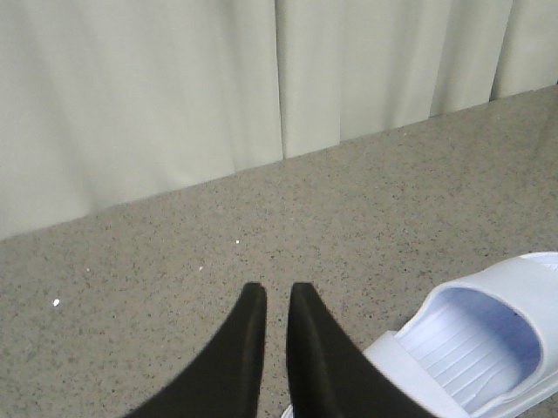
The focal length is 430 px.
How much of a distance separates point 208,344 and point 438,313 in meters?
0.31

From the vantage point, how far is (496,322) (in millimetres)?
339

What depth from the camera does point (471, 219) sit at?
0.51 meters

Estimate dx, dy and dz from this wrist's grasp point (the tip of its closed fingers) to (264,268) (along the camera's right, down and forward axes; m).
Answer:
(-0.015, 0.047, 0.329)

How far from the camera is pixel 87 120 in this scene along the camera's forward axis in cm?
45.2

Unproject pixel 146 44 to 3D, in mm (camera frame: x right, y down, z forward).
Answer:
(-133, -147, 432)

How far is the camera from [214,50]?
1.521ft

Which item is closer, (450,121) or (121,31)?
(121,31)

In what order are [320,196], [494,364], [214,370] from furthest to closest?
[320,196]
[494,364]
[214,370]

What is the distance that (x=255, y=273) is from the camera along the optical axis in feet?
1.45

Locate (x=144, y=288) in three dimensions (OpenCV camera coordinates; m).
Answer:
(-0.133, 0.095, 0.425)

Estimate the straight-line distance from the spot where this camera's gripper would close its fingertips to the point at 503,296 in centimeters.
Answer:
24.4

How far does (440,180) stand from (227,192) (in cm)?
28.0

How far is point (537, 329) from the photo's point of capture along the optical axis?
0.28 m

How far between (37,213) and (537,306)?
481 mm

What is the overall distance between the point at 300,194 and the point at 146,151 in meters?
0.19

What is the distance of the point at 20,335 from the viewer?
384 millimetres

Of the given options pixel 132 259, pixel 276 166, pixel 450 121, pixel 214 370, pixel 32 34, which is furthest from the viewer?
pixel 450 121

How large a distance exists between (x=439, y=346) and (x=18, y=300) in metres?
0.38

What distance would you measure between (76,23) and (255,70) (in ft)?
0.61

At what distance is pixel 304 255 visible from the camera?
0.46 meters

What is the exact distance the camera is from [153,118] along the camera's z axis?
18.92 inches

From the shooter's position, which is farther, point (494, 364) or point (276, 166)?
point (276, 166)

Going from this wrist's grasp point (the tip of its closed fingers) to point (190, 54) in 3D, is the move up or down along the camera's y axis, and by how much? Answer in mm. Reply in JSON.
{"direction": "up", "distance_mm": 178}

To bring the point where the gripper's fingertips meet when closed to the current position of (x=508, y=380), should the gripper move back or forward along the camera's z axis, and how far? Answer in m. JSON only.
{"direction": "forward", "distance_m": 0.177}

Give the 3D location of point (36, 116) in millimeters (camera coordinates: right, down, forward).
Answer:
(-239, -74, 426)

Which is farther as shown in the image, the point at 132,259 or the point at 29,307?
the point at 132,259
